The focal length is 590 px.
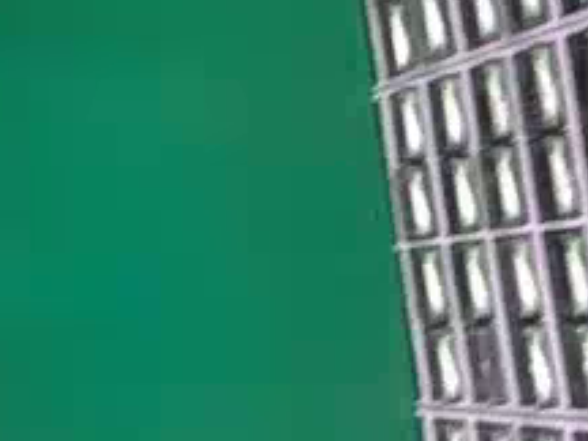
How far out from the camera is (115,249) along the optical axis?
0.37 metres

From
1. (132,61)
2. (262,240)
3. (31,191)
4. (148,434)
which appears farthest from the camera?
(262,240)

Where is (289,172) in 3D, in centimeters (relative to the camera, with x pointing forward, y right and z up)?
(52.2, -0.5, 4.2)

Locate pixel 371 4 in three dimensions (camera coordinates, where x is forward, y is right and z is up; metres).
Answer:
(0.642, 0.079, 0.229)

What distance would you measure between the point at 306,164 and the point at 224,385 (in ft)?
0.71

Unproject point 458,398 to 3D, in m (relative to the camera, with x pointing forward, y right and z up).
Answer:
(0.587, 0.157, -0.173)

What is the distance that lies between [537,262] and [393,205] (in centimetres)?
14.8

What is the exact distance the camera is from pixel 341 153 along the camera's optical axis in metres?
0.58

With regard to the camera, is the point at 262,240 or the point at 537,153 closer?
the point at 262,240

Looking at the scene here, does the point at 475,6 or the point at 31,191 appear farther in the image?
the point at 475,6

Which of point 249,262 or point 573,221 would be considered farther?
point 573,221

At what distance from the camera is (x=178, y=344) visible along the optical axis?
1.302ft

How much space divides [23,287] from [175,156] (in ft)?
0.51

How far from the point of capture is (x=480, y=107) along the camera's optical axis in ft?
1.86

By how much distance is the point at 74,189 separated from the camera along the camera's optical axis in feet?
1.14

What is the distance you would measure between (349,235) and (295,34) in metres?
0.20

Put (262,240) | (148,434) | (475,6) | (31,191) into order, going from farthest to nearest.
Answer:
(475,6) > (262,240) > (148,434) > (31,191)

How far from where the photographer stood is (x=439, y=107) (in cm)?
59.4

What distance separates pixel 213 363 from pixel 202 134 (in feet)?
0.57

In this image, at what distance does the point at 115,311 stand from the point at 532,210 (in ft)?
1.22

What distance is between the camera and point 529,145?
0.54 meters

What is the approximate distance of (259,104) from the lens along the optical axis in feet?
1.66

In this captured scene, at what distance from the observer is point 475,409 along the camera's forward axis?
0.58 metres
